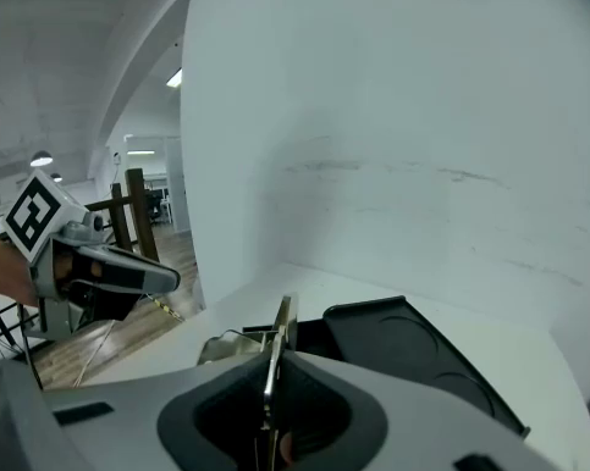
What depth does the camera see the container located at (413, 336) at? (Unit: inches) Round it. 8 inches
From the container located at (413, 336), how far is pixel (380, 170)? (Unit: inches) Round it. 13 inches
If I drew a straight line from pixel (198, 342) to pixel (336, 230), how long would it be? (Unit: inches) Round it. 16 inches
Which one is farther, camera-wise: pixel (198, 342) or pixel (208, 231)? Pixel (208, 231)
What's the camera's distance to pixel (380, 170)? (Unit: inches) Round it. 16 inches
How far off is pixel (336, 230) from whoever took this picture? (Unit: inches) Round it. 19 inches
